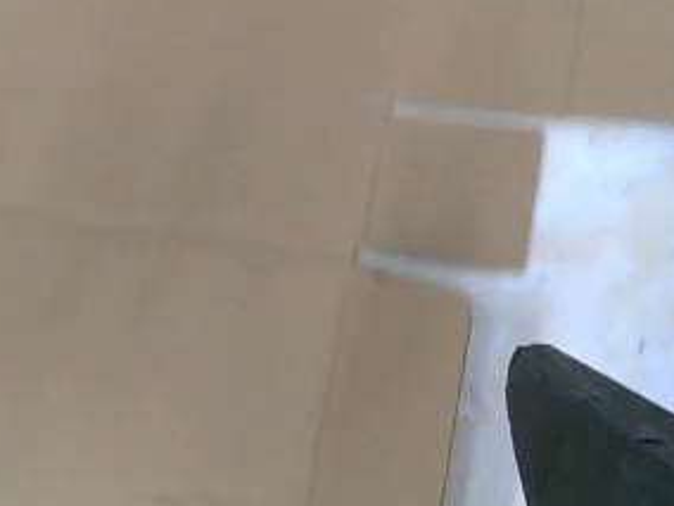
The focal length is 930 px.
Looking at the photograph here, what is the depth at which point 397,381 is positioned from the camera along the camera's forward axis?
0.339m

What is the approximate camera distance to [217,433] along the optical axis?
1.132ft

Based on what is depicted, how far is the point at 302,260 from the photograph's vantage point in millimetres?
353

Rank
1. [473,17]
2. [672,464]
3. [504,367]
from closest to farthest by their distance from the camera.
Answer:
[672,464] → [504,367] → [473,17]

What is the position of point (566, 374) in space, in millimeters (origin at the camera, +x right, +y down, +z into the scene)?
(32, 17, 133)

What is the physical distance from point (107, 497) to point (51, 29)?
0.641 feet

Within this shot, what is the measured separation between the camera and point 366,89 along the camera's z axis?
14.25 inches

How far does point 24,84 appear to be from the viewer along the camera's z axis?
383 millimetres

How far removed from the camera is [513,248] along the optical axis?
1.126ft

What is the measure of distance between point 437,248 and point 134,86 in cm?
14.0

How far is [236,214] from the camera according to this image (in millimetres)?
360

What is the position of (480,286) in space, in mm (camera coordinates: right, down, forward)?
(51, 12, 343)

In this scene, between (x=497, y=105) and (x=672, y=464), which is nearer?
(x=672, y=464)

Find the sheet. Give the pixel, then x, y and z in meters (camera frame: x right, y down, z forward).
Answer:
(155, 27), at (-0.075, -0.093, 0.380)

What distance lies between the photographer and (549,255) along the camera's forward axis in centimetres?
34.1

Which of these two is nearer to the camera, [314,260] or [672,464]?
[672,464]

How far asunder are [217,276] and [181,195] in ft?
0.118

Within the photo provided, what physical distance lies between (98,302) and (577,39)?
0.208m
